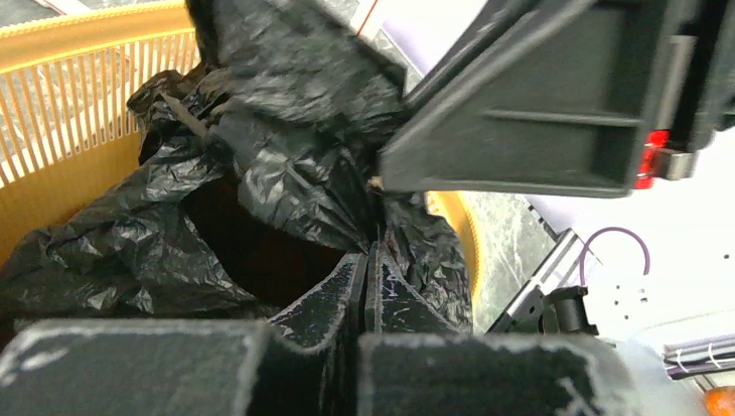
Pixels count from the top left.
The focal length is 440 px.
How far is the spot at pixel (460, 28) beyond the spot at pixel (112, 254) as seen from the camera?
0.551 m
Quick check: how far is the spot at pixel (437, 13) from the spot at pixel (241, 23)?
0.755 m
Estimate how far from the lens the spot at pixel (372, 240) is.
0.142 m
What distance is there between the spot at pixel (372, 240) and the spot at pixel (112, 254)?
0.157 m
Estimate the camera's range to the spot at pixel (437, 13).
0.799 m
